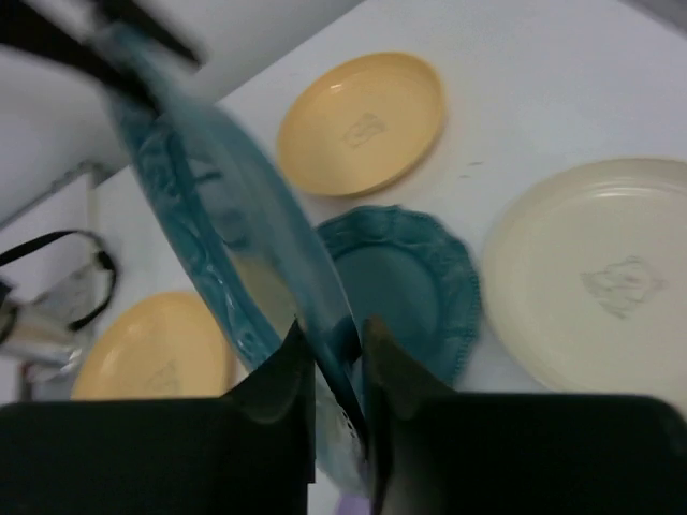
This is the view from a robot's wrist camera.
**Question:** Need to know if the point at x=271, y=399 is further from the camera than the point at x=532, y=329. Reply YES or NO.
**Answer:** NO

**Question:** In terms of distance to the camera, which is greater: the point at x=57, y=136 or the point at x=406, y=244?
**Answer:** point at x=57, y=136

**Question:** Which of the point at x=334, y=43 or the point at x=666, y=346 is the shorter distance from the camera?
**Answer:** point at x=666, y=346

**Question:** Camera-to-point at x=465, y=155 range (inches)?
**Answer:** 16.3

**Question:** How much is the distance from the point at x=666, y=346 to the point at x=465, y=155 (inches)?
**Answer:** 9.2

**Question:** How far is the point at x=334, y=43 located from the point at x=271, y=399 (inches)?
**Answer:** 23.7

